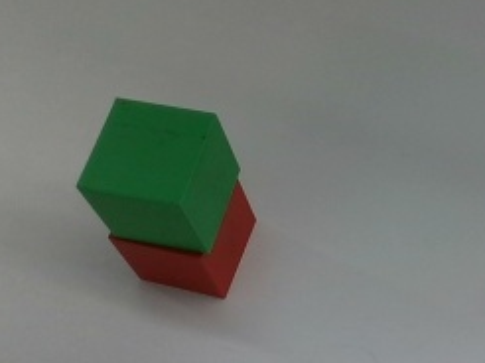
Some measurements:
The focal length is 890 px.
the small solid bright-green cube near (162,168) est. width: 7.0 centimetres
